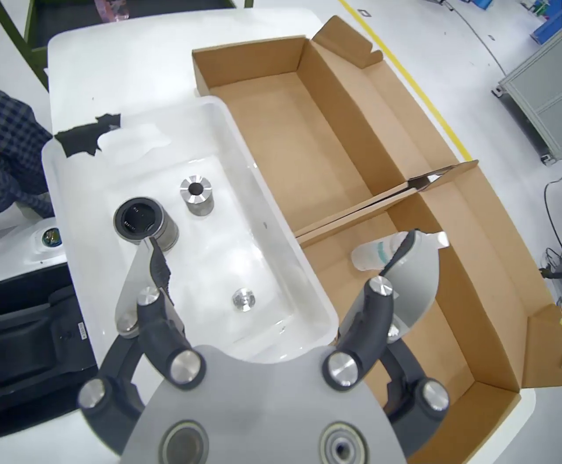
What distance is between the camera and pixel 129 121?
22.5 cm

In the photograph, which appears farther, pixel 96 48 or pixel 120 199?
pixel 96 48

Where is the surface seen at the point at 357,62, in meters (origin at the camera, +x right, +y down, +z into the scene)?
(0.199, -0.361, 0.451)

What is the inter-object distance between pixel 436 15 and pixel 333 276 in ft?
12.085

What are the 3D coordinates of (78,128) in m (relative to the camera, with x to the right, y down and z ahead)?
(-0.195, -0.097, 0.208)

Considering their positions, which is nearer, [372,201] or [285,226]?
[285,226]

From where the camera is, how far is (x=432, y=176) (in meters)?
0.284

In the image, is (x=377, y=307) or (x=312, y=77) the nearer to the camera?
(x=377, y=307)

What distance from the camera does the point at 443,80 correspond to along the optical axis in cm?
170.5

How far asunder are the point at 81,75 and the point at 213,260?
39.6 cm

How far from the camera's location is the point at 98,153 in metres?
0.237

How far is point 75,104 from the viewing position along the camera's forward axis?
0.324 meters

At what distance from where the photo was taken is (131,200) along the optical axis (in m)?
0.228

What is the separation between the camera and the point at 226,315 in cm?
27.2

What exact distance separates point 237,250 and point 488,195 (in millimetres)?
506

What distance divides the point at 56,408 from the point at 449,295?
2.777ft

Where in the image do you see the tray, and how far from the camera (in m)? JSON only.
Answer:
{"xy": [235, 152], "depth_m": 0.258}

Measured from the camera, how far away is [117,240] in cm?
27.4
